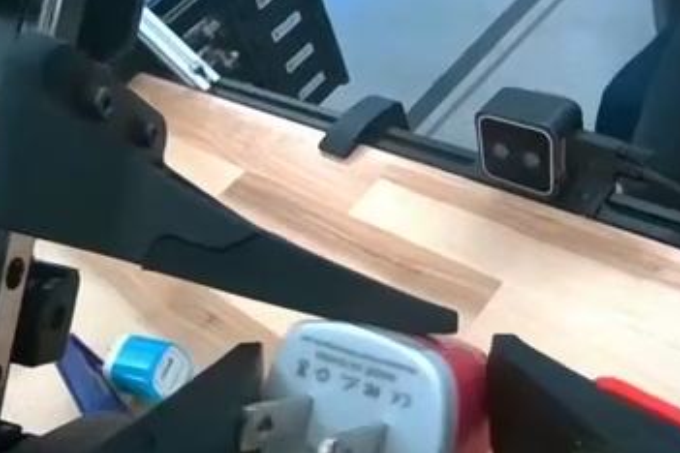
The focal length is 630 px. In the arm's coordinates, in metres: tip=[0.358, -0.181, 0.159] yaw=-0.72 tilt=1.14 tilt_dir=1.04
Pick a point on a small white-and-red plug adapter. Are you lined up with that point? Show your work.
Small white-and-red plug adapter: pixel (357, 426)
Spot straight below the gripper: (380, 363)
Offset right in the picture: about -0.002 m
Offset up in the picture: about -0.018 m
Picture right, in the arm's axes = (cos(yaw), sin(yaw)) = (cos(-0.72), sin(-0.72)) = (0.752, -0.659)
Picture up, in the arm's axes = (-sin(yaw), cos(yaw)) = (0.659, 0.752)
Move = offset right * picture right + offset up * picture up = -0.002 * (0.752, -0.659) + (-0.018) * (0.659, 0.752) = (-0.013, -0.012) m
Target = tip + move = (0.358, -0.181) + (-0.013, -0.012) = (0.345, -0.193) m
Length of the move = sqrt((-0.013)^2 + (-0.012)^2) = 0.018 m
Lined up (within 0.02 m)? 0.018 < 0.02, so yes
